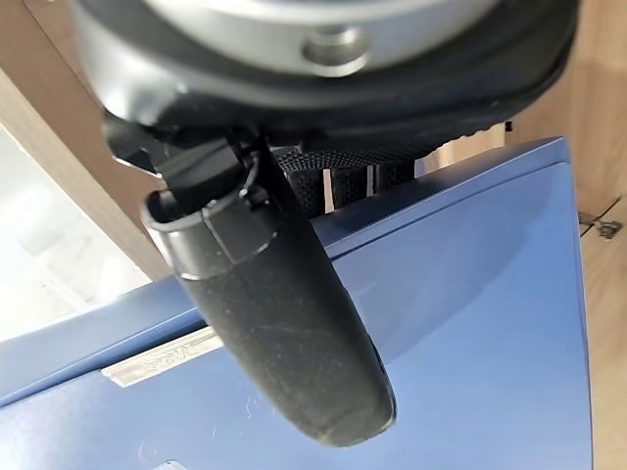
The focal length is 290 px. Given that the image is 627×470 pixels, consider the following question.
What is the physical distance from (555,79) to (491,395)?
0.129 meters

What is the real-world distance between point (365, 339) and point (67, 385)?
93 mm

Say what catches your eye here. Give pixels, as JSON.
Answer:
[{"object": "smooth blue plastic folder", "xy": [470, 324]}]

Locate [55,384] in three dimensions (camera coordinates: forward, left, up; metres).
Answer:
(0.091, 0.078, -0.043)

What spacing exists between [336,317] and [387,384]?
3.0cm

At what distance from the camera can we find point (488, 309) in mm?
118

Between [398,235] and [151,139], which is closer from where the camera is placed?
[151,139]

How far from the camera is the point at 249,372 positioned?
0.236ft

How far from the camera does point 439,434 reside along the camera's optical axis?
0.138 metres

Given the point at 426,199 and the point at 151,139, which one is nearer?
the point at 151,139

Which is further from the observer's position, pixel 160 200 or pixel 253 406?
pixel 253 406

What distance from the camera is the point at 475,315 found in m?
0.117

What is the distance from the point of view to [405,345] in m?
0.114

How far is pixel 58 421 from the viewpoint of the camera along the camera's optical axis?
96 mm

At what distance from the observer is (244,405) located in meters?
0.107

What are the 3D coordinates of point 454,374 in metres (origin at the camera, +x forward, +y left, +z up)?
(0.125, -0.059, -0.055)

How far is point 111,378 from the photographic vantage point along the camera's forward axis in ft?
0.310

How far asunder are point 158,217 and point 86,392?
2.92 inches
